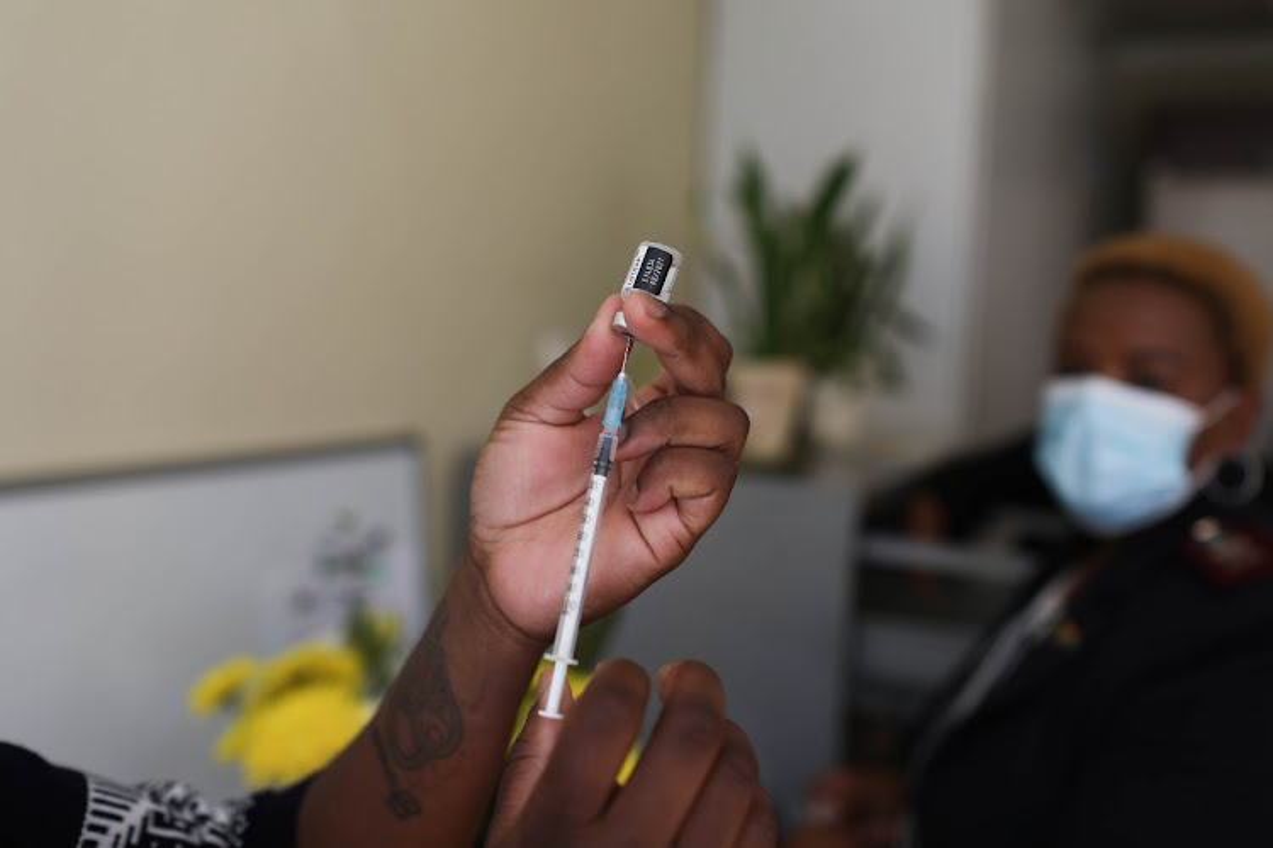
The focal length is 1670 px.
whats closer to the camera the vaccine vial seen at (649,275) or the potted plant seen at (812,306)
Pretty sure it's the vaccine vial.

how far apart the potted plant seen at (812,306) and the vaccine vial seen at (649,275)
About 1.18 m apart.

Distance from camera to the blue face mask seen at (1117,451): does it exceed 0.72 m? Answer yes or no.
Yes.

the camera and the spot at pixel (471,713) more than 0.58 m apart? Answer yes or no.
Yes.

How far is the blue face mask seen at (1117,451) away from the spot at pixel (437,278)?
approx 0.58 m

Could you tell me how far apart the spot at pixel (358,87) and the spot at pixel (825,706) really are?
Around 0.71 m.

What is the depth value of the spot at pixel (825,706)?
About 1.57 m from the camera.

